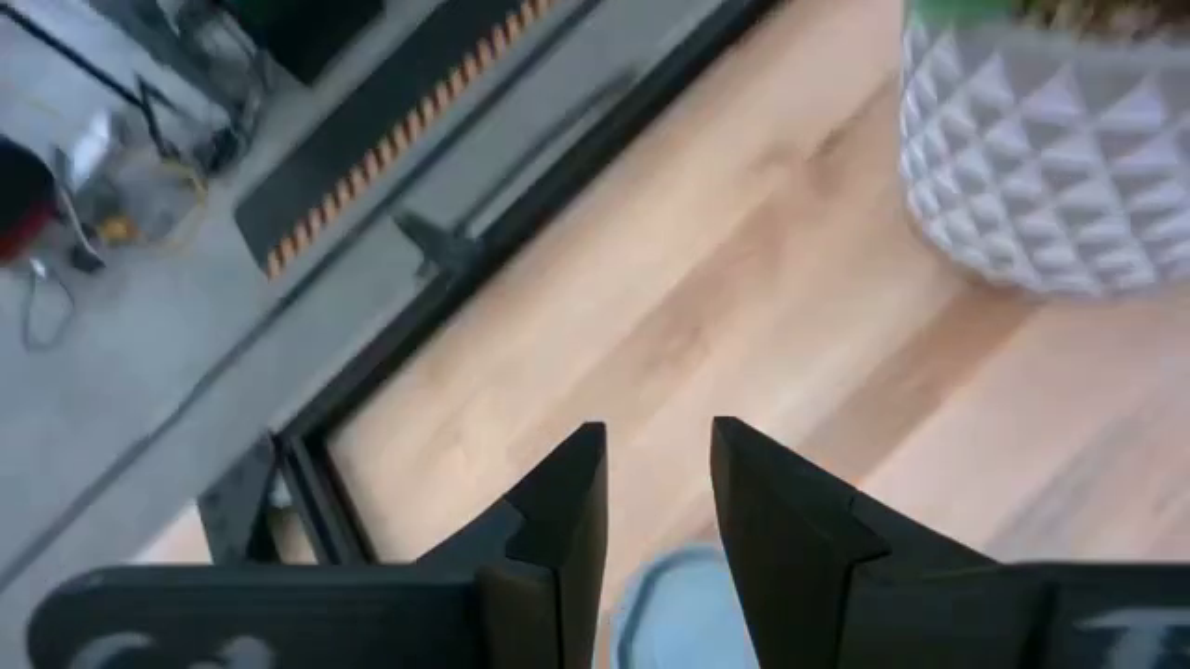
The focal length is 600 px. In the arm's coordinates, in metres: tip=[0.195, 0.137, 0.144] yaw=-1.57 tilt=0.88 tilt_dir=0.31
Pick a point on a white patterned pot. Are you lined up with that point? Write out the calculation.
White patterned pot: pixel (1047, 114)
Going straight down, the gripper lands at: (768, 558)
Error right in the picture ≈ 0.103 m
Error up in the picture ≈ 0.099 m
Picture right, in the arm's axes = (cos(yaw), sin(yaw)) = (cos(-1.57), sin(-1.57)) = (0.001, -1.000)
Picture up, in the arm's axes = (-sin(yaw), cos(yaw)) = (1.000, 0.001)
Move = error right * picture right + error up * picture up = 0.103 * (0.001, -1.000) + 0.099 * (1.000, 0.001) = (0.099, -0.103) m
New position = tip + move = (0.195, 0.137) + (0.099, -0.103) = (0.294, 0.034) m
Distance to move = sqrt(0.099^2 + (-0.103)^2) = 0.143 m
Lined up (within 0.02 m)? 0.143 >= 0.02, so no
